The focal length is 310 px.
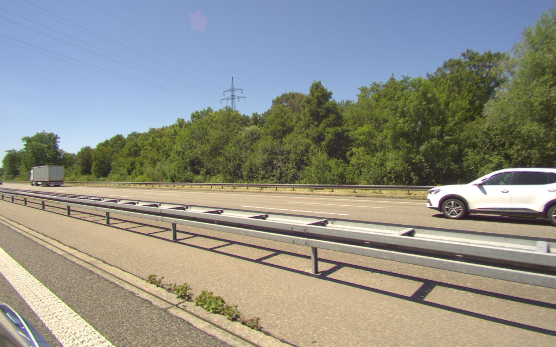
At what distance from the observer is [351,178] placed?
89.1 ft

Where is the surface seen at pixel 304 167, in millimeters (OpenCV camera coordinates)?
(2711, -615, 31702)

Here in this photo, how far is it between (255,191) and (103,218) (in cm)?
1936

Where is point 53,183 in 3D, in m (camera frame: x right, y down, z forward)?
(-41.64, 1.83, 56.85)

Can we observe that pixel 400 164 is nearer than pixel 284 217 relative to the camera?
No

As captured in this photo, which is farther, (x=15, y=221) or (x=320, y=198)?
(x=320, y=198)

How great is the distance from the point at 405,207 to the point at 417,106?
10172 mm

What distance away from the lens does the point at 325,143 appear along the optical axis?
32030mm

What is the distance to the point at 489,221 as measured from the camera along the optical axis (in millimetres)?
9900

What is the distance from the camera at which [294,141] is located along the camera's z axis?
3251cm

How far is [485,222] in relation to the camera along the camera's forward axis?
30.9 ft

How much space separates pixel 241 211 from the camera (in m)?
13.0

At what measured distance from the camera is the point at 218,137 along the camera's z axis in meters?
46.0

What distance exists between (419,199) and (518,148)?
713 cm

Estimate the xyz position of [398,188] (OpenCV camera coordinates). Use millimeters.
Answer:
(8294, 1010, 21430)

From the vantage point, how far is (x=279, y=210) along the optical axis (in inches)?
527

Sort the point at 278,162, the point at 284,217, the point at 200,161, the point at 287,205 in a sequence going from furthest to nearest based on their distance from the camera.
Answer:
the point at 200,161
the point at 278,162
the point at 287,205
the point at 284,217

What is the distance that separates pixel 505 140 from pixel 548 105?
119 inches

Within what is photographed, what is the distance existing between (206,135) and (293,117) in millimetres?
16088

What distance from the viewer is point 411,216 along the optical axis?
11.1 m

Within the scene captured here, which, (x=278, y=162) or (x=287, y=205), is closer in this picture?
(x=287, y=205)

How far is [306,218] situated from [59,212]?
11.1 metres

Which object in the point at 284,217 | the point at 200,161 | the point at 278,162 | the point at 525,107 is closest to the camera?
the point at 284,217
